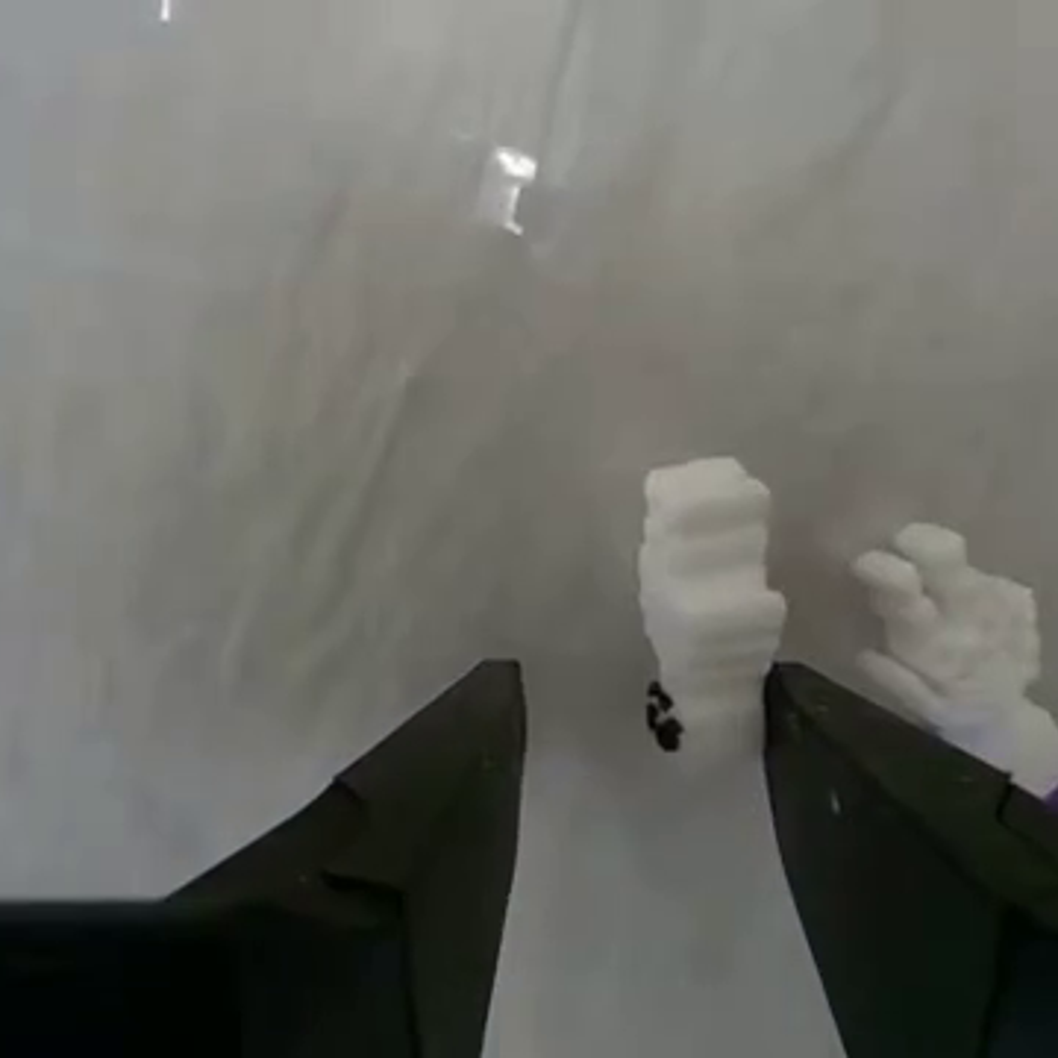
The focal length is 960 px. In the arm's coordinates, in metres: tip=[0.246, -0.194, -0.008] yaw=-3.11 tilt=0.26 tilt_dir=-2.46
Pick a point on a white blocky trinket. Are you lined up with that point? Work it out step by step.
White blocky trinket: at (709, 598)
Spot straight below the gripper: (643, 704)
Gap right in the image ~ 0.003 m
Gap up in the image ~ 0.016 m
Image right, in the arm's axes = (cos(yaw), sin(yaw)) = (cos(-3.11), sin(-3.11)) = (-1.000, -0.032)
Image up, in the arm's axes = (-sin(yaw), cos(yaw)) = (0.032, -1.000)
Move = gap right * image right + gap up * image up = 0.003 * (-1.000, -0.032) + 0.016 * (0.032, -1.000) = (-0.002, -0.016) m
Goal = tip + move = (0.246, -0.194) + (-0.002, -0.016) = (0.244, -0.210) m
Length of the move = sqrt((-0.002)**2 + (-0.016)**2) = 0.016 m
Lined up (within 0.02 m)? 0.016 < 0.02, so yes
